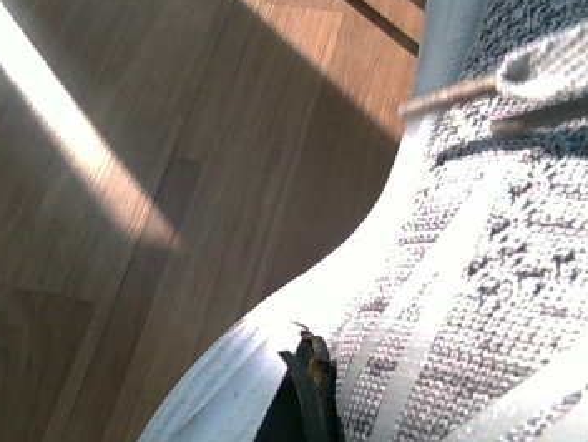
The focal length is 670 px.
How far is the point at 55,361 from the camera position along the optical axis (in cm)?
58.2

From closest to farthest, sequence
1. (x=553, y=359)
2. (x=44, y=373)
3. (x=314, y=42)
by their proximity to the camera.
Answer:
(x=553, y=359), (x=44, y=373), (x=314, y=42)

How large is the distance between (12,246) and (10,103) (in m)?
0.188

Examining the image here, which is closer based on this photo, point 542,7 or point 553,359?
point 553,359

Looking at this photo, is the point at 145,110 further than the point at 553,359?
Yes

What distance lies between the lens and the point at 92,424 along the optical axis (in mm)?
552

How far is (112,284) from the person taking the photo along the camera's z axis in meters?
0.615

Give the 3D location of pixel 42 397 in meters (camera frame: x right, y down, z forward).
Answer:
(-0.218, 0.153, 0.566)

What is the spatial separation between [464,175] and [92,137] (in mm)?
658

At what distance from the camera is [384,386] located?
3.21 inches

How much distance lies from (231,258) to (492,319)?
1.808ft

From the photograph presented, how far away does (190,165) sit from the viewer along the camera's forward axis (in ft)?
2.217

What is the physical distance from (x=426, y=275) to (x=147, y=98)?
0.674m

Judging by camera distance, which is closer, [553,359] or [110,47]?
[553,359]

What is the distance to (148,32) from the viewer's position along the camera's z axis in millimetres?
772

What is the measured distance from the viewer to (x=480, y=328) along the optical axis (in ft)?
0.252

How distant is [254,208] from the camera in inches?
25.44

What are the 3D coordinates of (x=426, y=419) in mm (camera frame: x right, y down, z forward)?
(15, 22, 74)

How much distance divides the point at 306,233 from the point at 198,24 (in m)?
0.308

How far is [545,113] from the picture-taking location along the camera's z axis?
0.288 feet

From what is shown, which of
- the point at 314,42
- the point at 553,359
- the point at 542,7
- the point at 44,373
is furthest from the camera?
the point at 314,42

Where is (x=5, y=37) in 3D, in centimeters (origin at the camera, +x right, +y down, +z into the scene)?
(-35.1, -22.3, 78.9)
